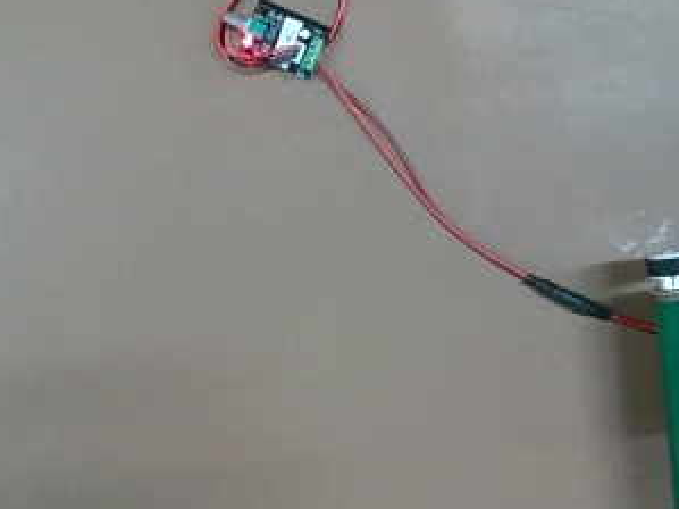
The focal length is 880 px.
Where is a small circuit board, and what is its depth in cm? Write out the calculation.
Pixel: (289, 39)
Edge pixels: (247, 22), (321, 55)
Apparent span = √((321 - 247)² + (55 - 22)²) = 81 px
Real span ≈ 5.0 cm
Distance = focal length × real span / apparent span = 880 × 5.0 / 81 = 54.3 cm
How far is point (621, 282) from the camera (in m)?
0.57
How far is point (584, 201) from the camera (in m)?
0.56
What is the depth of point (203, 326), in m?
0.58
